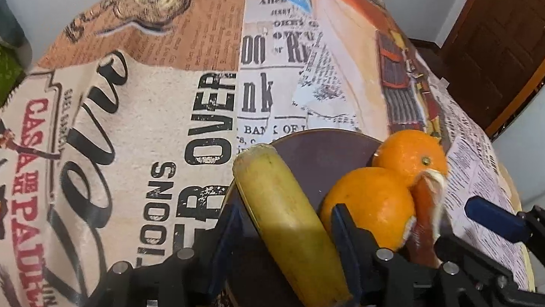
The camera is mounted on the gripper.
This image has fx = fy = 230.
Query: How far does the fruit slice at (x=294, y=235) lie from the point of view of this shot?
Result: 4.6 inches
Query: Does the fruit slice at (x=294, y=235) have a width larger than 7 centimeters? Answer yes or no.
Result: no
